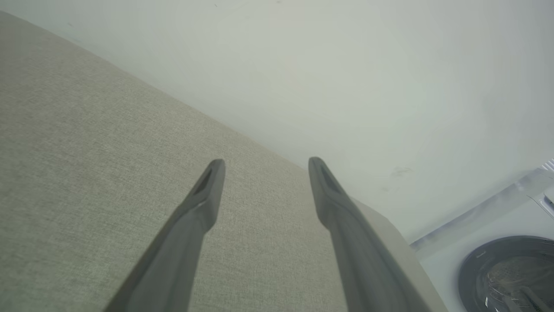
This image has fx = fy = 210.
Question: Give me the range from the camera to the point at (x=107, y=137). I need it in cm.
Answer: 23.5

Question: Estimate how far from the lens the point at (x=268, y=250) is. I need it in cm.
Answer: 26.1

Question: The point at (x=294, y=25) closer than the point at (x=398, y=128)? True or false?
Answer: true

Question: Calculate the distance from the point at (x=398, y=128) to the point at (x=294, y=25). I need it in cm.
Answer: 47.7

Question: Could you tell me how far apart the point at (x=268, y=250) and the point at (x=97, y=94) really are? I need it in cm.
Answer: 30.1

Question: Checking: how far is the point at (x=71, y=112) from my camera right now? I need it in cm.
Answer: 22.9

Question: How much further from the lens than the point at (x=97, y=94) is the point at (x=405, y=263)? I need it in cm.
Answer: 22.4

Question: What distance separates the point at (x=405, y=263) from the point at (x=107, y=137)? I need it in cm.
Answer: 63.9

